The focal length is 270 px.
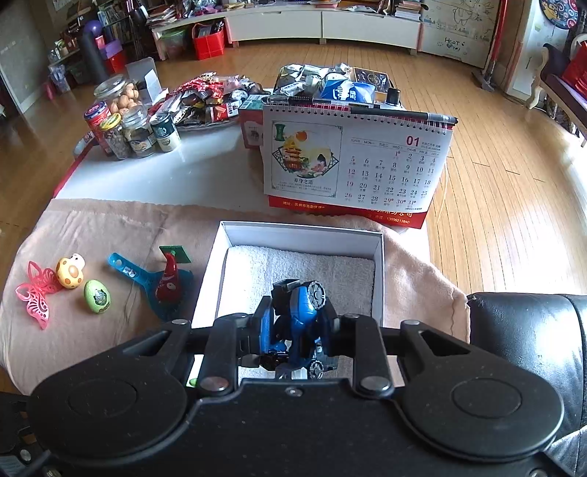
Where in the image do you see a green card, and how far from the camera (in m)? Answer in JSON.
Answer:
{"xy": [176, 253], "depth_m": 0.408}

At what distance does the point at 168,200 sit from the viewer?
1.684 ft

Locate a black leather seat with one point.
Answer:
(525,330)

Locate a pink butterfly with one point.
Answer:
[37,294]

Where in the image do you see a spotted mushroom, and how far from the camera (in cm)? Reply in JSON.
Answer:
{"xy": [70, 272], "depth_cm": 37.7}

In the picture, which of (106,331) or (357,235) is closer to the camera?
(357,235)

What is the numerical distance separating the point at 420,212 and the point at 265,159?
9.40 inches

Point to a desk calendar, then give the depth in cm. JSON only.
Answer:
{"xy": [352, 165], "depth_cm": 33.8}

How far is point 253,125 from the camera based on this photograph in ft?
1.54

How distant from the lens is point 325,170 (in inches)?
13.76

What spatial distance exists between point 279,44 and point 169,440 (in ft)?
7.36

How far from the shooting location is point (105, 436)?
0.107 ft

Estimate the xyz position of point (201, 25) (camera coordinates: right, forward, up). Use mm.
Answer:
(-746, 1557, 1678)

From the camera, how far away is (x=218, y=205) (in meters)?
0.49

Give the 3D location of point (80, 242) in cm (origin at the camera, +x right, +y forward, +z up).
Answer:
(-48.0, 46.8, -0.6)

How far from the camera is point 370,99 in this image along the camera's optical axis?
0.41m

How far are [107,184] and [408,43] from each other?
6.698 feet

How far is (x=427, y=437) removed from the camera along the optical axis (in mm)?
38

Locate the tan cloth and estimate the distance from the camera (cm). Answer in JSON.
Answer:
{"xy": [110, 228], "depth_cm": 48.3}

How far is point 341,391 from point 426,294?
35.2 cm

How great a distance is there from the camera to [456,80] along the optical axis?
4.480 ft

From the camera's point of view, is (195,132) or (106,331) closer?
(106,331)

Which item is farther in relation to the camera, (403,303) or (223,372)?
(403,303)
